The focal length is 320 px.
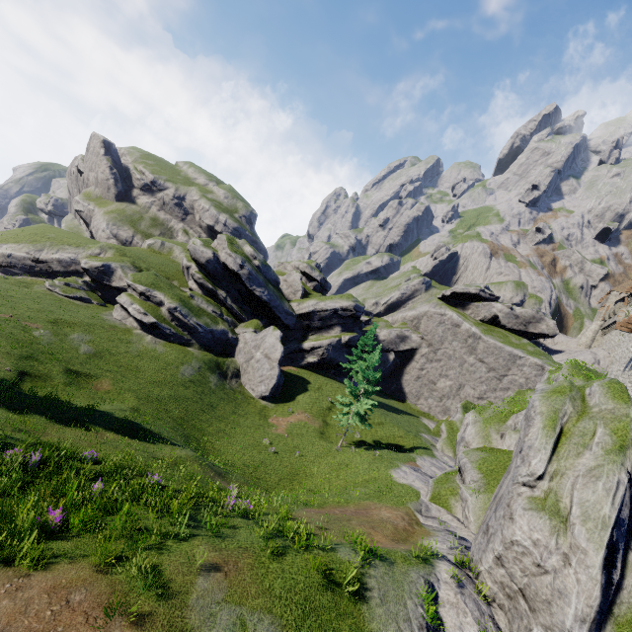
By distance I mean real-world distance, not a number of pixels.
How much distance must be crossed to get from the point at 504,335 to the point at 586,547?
47696 mm

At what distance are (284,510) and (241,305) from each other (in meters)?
34.4

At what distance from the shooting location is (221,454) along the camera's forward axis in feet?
85.8

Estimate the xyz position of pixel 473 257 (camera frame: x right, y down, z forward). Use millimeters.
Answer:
(39190, -14619, 78625)

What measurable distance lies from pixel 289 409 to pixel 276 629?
30.6m

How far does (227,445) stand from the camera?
27.7m

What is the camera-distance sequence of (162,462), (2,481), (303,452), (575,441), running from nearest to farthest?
(2,481)
(575,441)
(162,462)
(303,452)

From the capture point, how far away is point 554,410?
13383 mm

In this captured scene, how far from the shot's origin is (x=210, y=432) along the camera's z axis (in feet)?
94.1

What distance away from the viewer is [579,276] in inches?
3083

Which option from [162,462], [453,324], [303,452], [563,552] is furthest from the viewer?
[453,324]

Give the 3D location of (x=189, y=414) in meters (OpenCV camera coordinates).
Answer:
(-11.66, 9.03, 29.05)

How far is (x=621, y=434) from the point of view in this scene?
11836 millimetres

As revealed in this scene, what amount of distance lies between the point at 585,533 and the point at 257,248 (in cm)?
6870

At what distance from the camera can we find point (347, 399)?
31844mm

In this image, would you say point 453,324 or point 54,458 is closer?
point 54,458

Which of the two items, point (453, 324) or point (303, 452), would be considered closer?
point (303, 452)

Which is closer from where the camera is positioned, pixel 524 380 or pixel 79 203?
pixel 524 380

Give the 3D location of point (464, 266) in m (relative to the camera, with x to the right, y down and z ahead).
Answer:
(37.07, -12.44, 78.81)

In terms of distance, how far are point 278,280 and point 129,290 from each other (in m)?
20.4

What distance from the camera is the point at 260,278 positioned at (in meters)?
45.1

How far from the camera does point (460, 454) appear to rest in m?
23.0

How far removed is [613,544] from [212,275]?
44330mm
